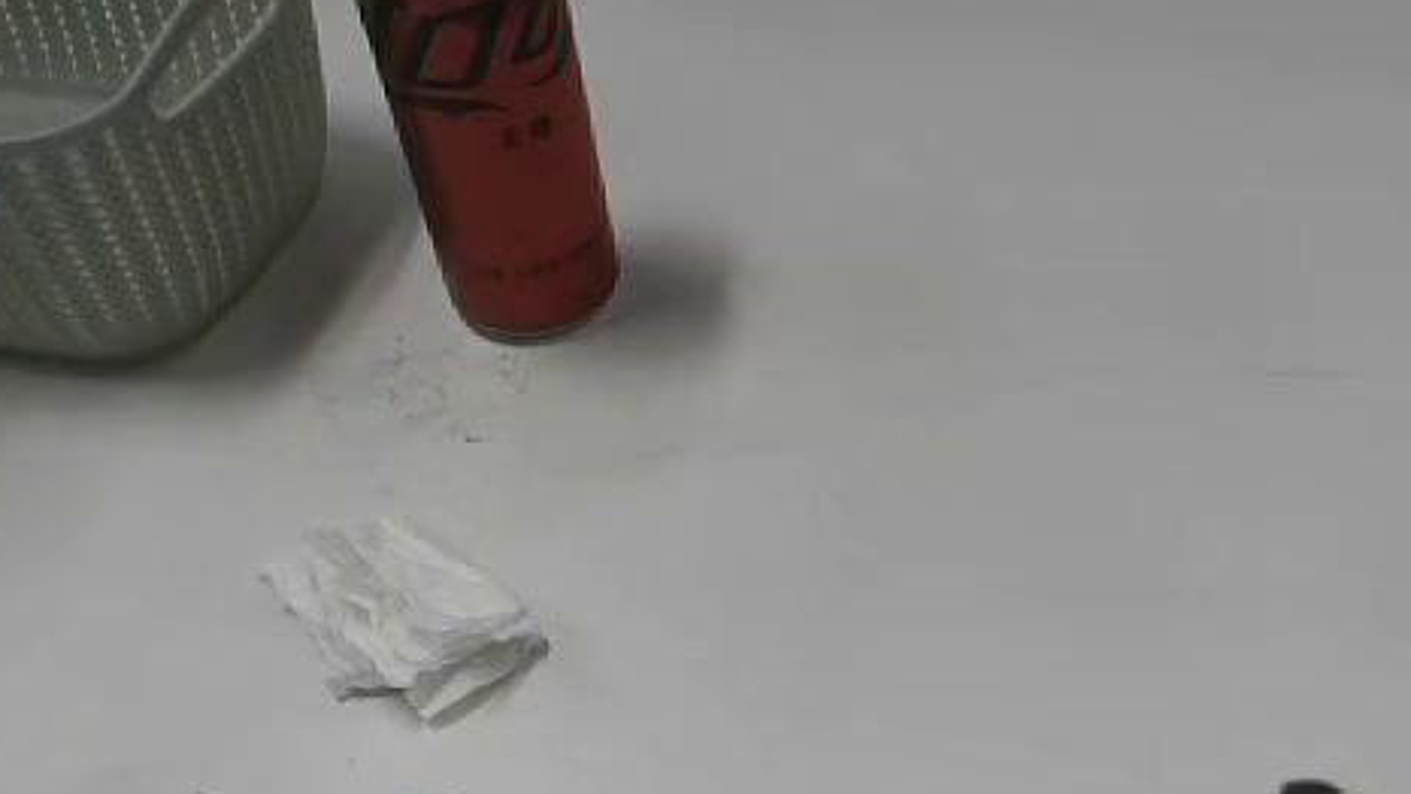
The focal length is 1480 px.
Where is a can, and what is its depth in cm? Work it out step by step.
Position in the image: (489, 116)
Edge pixels: (402, 144), (589, 108)
Span in the image = sqrt((589 - 402)**2 + (144 - 108)**2) = 190 px
Actual span ~ 5.2 cm
Depth = focal length * actual span / span in the image = 1480 * 5.2 / 190 = 40.5 cm
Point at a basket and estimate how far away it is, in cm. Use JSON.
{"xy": [92, 204], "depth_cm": 39.7}
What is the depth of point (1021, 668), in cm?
37.6
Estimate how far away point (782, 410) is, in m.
0.435
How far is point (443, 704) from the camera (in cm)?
37.1
